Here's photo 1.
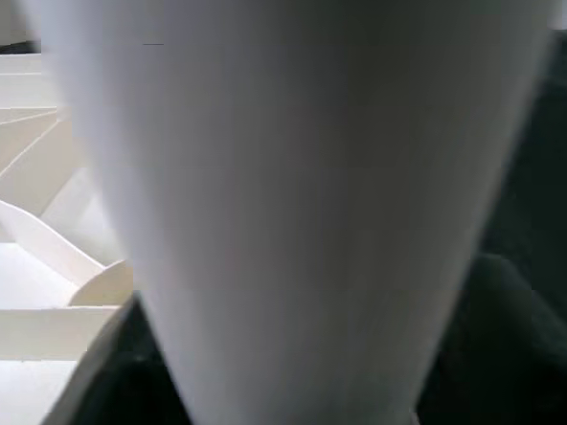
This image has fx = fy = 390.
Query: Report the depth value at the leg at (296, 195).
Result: Depth: 4.5 cm.
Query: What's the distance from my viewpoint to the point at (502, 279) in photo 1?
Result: Estimated at 6.8 cm.
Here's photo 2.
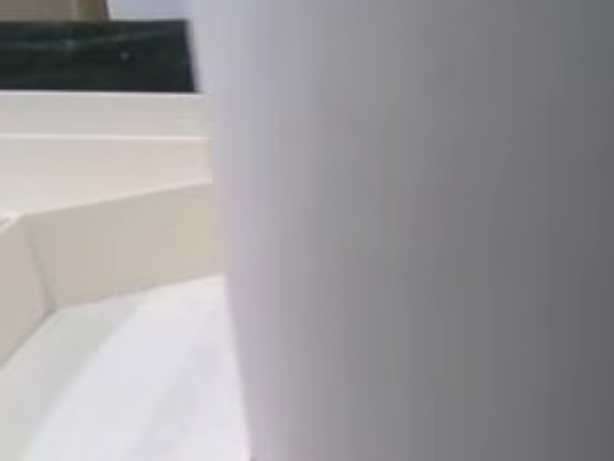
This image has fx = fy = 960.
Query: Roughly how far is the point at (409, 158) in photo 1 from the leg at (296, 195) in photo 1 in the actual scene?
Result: My estimate is 1.4 cm.
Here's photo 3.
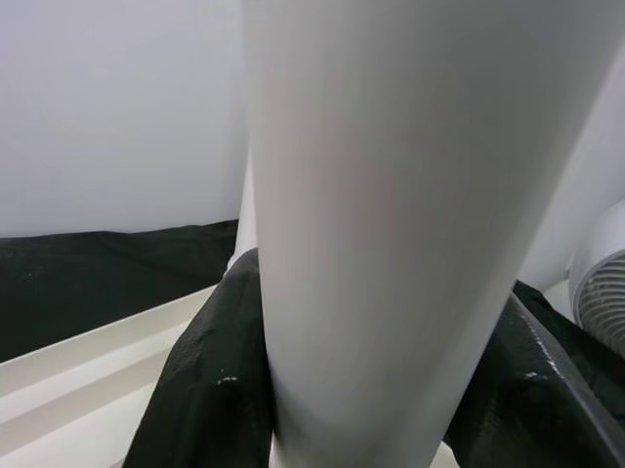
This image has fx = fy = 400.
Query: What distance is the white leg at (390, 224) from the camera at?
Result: Approximately 5.1 cm.
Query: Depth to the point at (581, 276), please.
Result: 51.9 cm or so.
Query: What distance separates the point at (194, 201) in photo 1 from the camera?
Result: Its depth is about 4.8 cm.
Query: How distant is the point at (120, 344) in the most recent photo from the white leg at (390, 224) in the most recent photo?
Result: approx 37.0 cm
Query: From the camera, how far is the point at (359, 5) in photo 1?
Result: Looks like 3.7 cm.
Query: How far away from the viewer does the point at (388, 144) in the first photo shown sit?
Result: Roughly 4.4 cm from the viewpoint.
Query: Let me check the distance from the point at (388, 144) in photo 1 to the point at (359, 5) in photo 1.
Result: ~1.5 cm
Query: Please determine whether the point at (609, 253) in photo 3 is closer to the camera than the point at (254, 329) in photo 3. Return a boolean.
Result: false
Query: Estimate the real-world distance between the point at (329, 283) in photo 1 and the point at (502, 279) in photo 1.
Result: Estimated: 3.6 cm.
